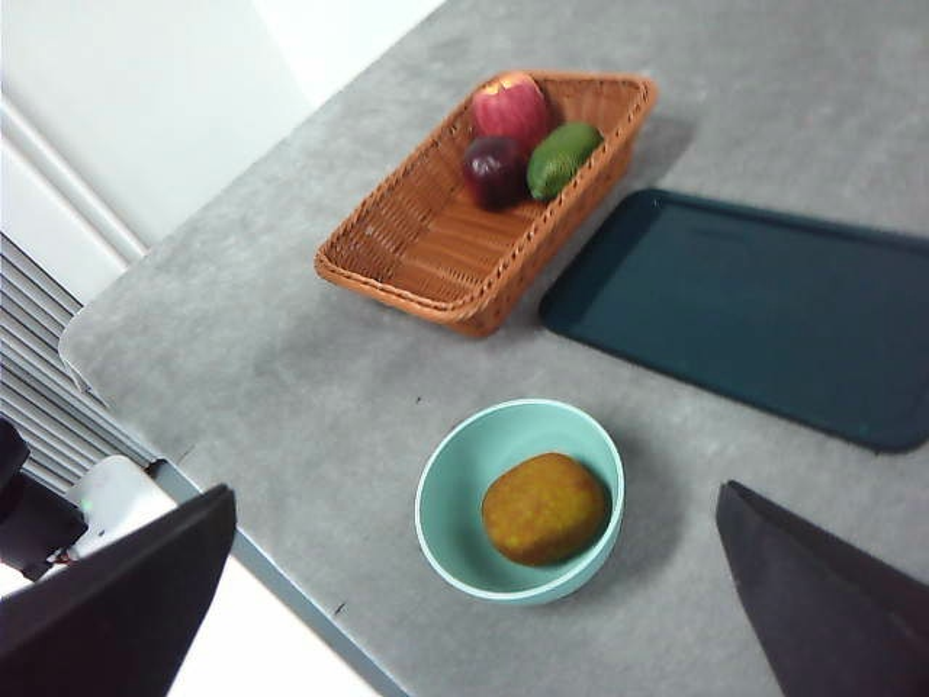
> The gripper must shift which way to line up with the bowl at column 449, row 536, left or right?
left
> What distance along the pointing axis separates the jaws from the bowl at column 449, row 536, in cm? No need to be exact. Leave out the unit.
21
